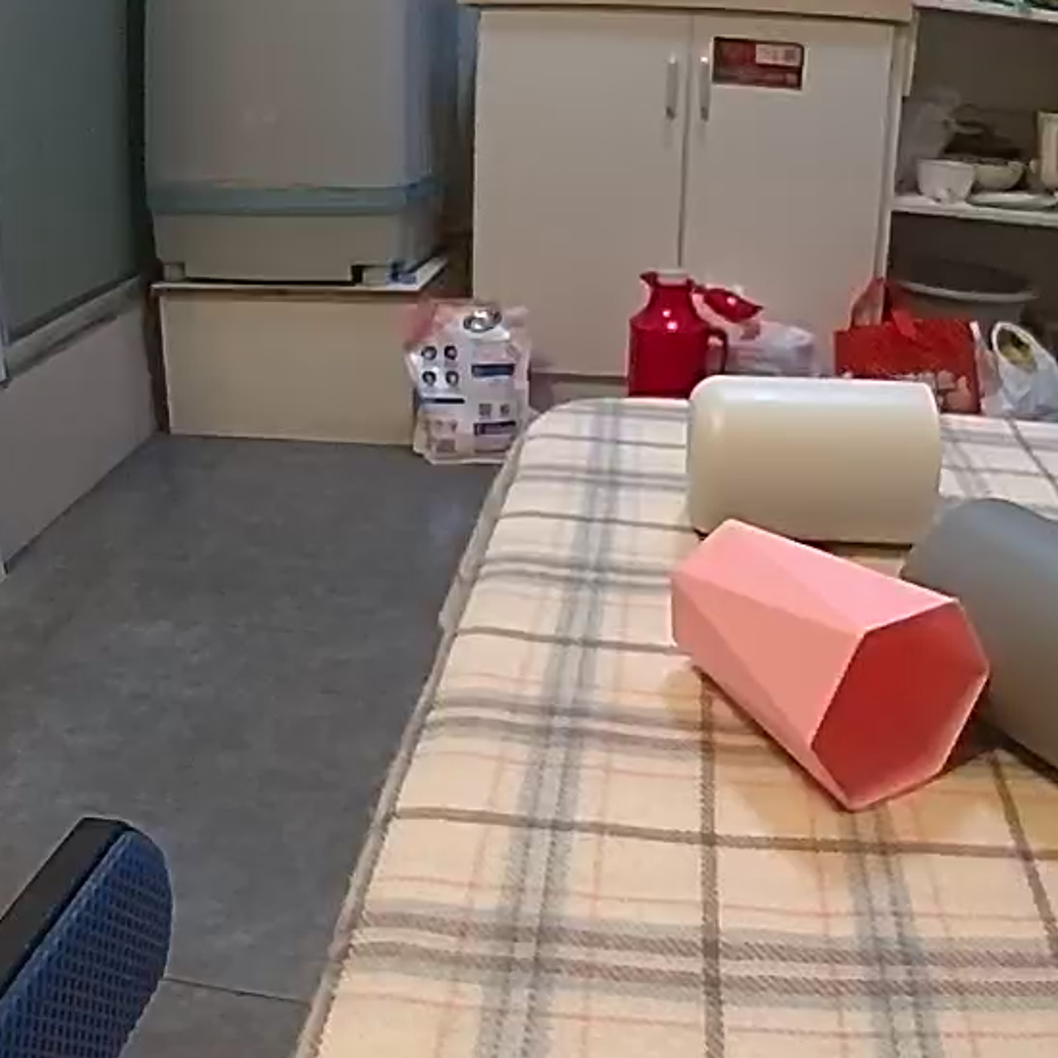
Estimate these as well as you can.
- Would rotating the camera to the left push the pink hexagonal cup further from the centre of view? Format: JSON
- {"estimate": "yes"}
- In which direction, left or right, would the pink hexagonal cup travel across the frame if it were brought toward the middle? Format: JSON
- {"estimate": "left"}
